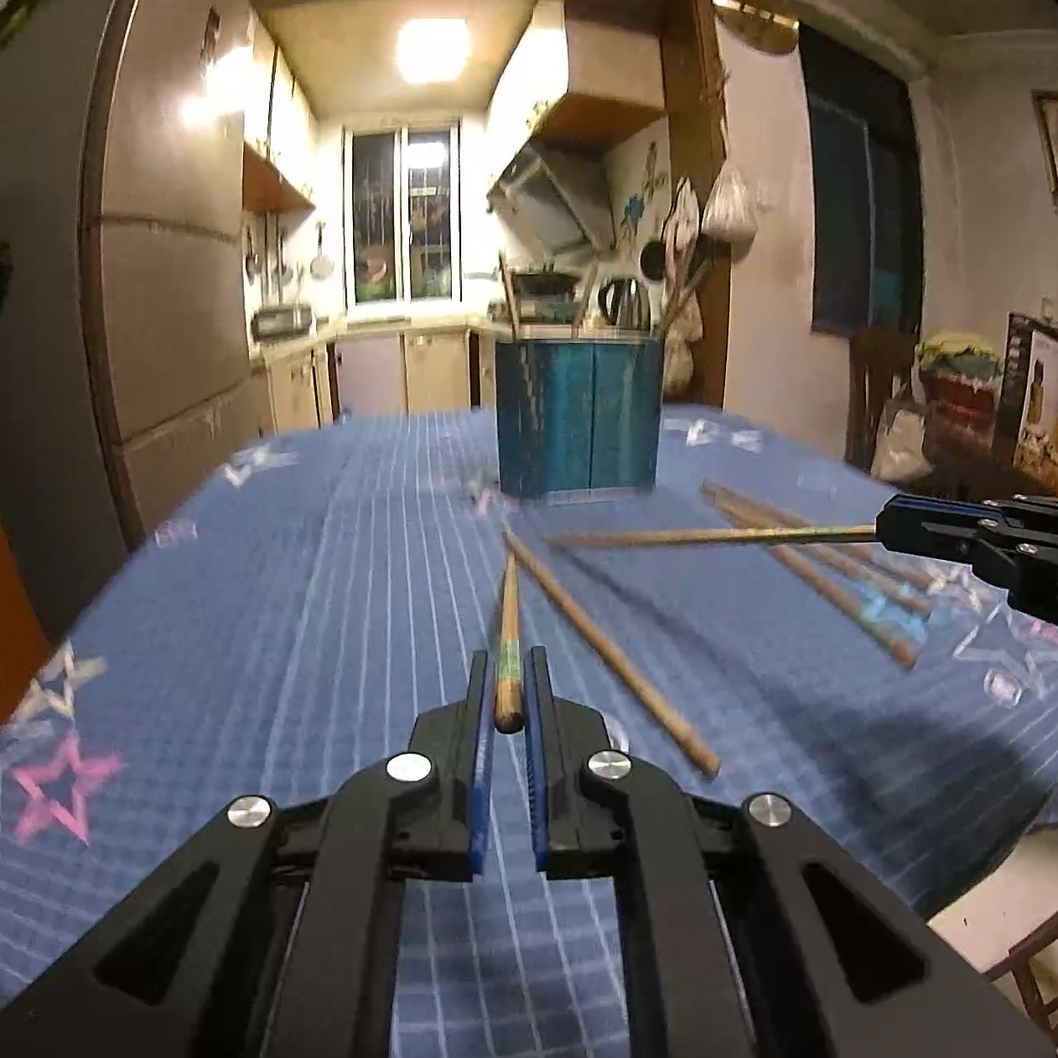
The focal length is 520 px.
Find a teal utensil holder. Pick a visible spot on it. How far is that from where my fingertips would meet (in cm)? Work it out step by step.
Where the fingertips would meet: pixel (509, 679), depth: about 13.1 cm
Teal utensil holder: pixel (577, 419), depth: about 41.4 cm
Forward = object depth - fingertip depth = 41.4 - 13.1 = 28.3 cm
Right of the fingertips: about 5.5 cm
Down from the fingertips: about -13.8 cm
Distance = sqrt(forward^2 + right^2 + down^2) = sqrt(28.3^2 + 5.5^2 + (-13.8)^2) = 32.0 cm
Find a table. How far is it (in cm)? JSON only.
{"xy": [237, 629], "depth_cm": 27.5}
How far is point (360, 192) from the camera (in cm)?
279.5
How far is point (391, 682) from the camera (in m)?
0.237
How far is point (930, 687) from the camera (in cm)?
20.2
